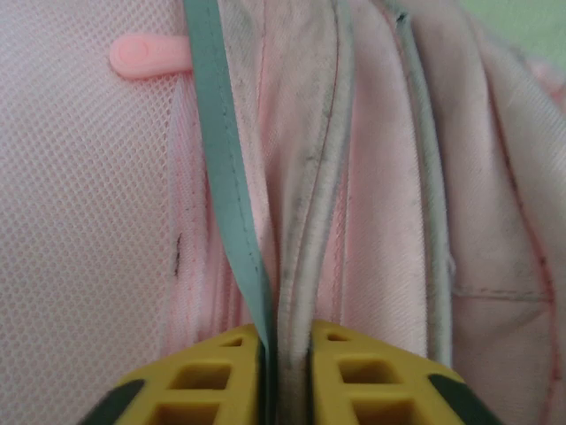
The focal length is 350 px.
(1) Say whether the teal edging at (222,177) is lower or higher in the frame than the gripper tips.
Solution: higher
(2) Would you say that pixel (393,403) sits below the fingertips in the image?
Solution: yes
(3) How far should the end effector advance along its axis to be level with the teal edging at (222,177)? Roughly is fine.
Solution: 1cm
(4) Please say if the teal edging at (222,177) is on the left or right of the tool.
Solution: left
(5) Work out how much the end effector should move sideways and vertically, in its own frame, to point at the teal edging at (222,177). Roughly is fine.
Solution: 2cm left, 4cm up
